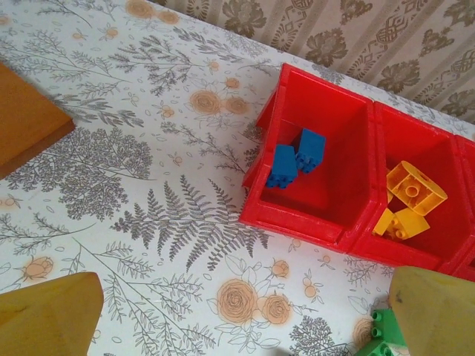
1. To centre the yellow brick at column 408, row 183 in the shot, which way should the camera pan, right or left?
Right.
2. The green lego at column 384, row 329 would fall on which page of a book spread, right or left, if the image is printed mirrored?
Left.
